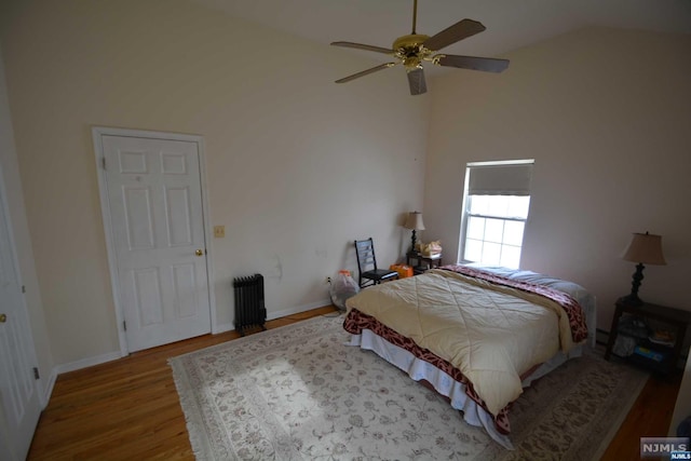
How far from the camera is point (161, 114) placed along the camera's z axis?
103 inches

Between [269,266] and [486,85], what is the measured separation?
11.9ft

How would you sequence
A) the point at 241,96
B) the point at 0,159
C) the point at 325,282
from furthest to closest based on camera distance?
the point at 325,282
the point at 241,96
the point at 0,159

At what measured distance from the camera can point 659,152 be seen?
8.51ft

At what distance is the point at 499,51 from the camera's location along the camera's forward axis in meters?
3.46

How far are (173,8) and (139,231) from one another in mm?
2042

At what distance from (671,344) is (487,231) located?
79.0 inches

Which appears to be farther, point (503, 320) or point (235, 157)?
point (235, 157)

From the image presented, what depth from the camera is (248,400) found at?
216 cm

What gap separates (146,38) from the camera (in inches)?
97.6

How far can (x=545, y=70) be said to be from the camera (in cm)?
321

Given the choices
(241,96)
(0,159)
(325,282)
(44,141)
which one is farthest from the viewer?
(325,282)

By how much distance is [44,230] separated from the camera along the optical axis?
2299 millimetres

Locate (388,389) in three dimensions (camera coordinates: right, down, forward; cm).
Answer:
(34, 126, 226)

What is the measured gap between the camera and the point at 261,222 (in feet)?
10.7

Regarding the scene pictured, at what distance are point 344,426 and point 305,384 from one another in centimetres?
52

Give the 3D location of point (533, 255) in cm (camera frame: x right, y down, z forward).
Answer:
(230, 30, 348)

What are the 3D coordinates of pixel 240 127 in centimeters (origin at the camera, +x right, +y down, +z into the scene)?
(-111, -108, 300)

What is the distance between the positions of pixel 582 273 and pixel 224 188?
3976mm

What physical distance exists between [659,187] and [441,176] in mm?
2339

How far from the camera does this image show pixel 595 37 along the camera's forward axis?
112 inches

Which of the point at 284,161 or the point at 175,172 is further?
the point at 284,161

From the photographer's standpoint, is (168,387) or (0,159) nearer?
(0,159)
